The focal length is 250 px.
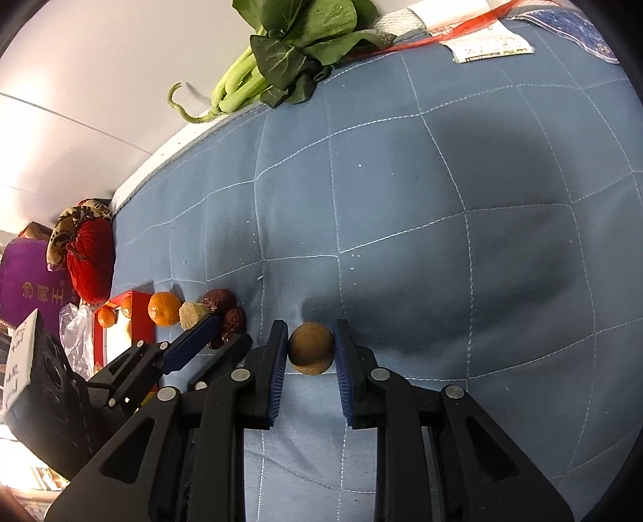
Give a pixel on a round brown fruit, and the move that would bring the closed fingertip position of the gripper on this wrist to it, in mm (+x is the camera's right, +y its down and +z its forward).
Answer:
[312, 347], offset (0, 3, -19)

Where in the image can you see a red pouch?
[91,261]

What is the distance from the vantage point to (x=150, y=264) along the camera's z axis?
0.841ft

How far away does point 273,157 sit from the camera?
172 millimetres

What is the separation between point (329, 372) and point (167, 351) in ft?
0.36

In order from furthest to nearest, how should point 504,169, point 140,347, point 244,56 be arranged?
point 244,56 → point 140,347 → point 504,169

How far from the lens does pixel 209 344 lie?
0.18 m

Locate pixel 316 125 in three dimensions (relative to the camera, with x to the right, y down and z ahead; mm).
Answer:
(5, -97, 155)

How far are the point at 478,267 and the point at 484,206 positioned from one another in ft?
0.10

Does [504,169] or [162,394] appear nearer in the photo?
[162,394]

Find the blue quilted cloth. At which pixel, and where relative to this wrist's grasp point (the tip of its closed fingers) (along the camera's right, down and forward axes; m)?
[442, 201], offset (0.063, -0.066, -0.025)

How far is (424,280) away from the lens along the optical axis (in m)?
0.11

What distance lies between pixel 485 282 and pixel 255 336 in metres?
0.14

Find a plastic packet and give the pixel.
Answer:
[494, 44]

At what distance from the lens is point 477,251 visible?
9.3 cm

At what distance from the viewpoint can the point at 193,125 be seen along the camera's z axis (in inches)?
10.26

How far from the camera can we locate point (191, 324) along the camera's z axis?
7.13 inches

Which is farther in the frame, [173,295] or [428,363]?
[173,295]

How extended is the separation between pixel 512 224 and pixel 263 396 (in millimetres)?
125

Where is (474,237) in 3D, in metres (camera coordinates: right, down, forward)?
(0.075, -0.012, 0.094)

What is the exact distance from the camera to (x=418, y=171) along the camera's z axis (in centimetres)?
11.2
